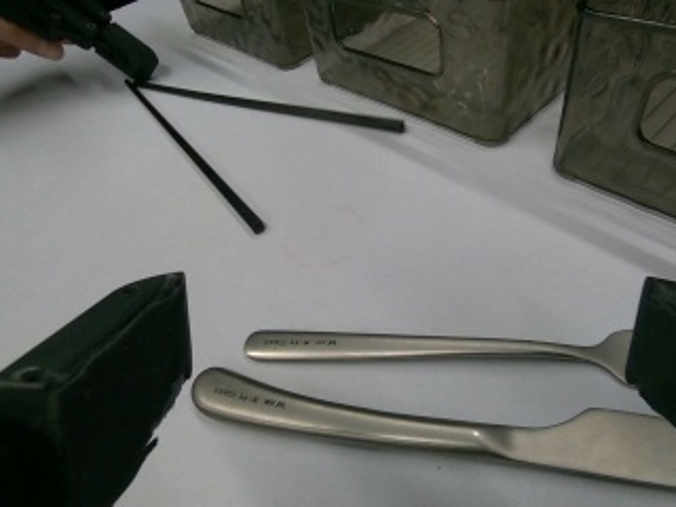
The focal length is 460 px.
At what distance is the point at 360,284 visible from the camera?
0.196 m

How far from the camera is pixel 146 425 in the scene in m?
0.072

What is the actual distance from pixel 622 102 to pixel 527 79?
6.1cm

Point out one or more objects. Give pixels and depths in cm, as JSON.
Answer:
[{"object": "fork", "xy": [421, 345], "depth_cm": 16.7}]

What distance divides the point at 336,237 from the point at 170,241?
3.48 inches

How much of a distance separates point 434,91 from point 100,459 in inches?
9.12

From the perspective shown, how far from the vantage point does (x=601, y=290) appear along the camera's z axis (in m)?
0.171

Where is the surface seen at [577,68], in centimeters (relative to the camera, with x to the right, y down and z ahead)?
(9.6, -7.4, 17.8)

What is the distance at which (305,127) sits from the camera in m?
0.287

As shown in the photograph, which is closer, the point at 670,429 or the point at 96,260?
the point at 670,429

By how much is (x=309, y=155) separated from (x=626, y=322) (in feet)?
0.589

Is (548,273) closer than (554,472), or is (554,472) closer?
(554,472)

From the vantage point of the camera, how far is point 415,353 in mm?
166

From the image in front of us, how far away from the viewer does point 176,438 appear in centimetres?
16.7

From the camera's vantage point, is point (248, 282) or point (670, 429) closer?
point (670, 429)

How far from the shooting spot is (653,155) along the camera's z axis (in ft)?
0.573

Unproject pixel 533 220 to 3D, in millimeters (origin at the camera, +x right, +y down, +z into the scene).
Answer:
(87, -15, 201)

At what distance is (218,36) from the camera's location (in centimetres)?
39.2
